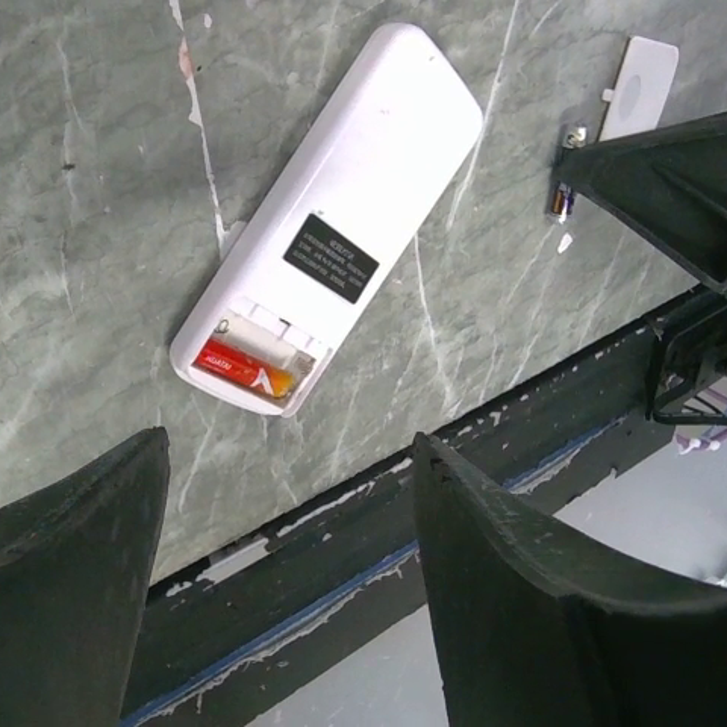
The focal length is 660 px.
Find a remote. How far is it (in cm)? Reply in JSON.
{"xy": [326, 227], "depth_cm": 21.0}
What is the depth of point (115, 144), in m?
0.18
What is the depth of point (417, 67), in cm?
20.3
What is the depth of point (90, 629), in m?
0.10
